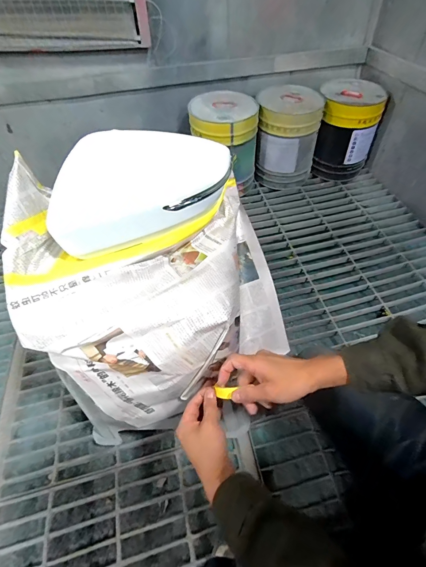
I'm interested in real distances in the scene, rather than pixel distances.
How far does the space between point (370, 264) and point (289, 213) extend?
0.370 m

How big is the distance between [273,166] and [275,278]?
19.35 inches

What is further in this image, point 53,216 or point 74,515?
point 74,515

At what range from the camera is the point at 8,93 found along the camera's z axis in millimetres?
1005

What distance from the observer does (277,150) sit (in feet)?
3.699

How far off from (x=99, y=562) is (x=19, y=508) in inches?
8.21

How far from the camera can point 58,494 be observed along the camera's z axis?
724mm

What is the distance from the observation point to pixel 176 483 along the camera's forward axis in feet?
2.408

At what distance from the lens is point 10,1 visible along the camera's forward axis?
2.623ft

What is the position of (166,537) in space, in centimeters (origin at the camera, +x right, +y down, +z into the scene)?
(-9.1, 52.1, 68.0)

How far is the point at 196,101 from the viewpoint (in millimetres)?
1040

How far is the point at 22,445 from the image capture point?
30.90 inches

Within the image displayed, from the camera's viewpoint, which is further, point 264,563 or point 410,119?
point 410,119

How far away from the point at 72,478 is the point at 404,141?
1.539 m

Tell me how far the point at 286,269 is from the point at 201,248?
621 millimetres

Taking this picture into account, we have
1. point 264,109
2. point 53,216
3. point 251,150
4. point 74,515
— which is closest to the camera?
point 53,216

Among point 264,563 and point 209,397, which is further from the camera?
point 209,397

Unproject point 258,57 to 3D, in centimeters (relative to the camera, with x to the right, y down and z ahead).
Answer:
(17.4, -85.7, 106.8)

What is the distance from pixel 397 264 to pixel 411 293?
12.7 cm

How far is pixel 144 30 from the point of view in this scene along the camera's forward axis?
917 mm

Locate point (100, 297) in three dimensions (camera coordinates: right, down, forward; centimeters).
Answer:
(-15.3, 1.7, 43.2)

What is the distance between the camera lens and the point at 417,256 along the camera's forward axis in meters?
1.012

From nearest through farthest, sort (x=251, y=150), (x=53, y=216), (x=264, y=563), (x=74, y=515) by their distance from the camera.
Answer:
(x=264, y=563), (x=53, y=216), (x=74, y=515), (x=251, y=150)
